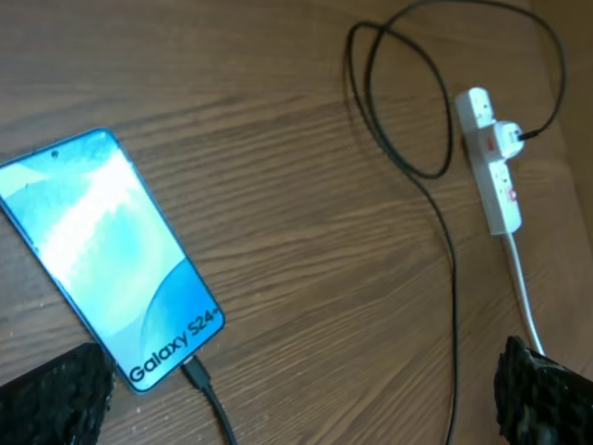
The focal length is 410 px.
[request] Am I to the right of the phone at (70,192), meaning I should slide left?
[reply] Yep
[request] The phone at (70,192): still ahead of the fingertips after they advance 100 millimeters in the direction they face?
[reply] Yep
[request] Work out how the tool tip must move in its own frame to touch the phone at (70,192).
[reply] Left 143 millimeters / down 21 millimeters / forward 156 millimeters
